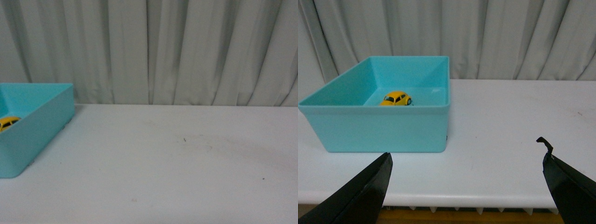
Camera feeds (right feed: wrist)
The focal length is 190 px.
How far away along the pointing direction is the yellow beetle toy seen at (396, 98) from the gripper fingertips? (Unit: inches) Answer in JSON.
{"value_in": 14.4}
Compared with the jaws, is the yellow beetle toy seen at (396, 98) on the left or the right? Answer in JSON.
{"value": "left"}
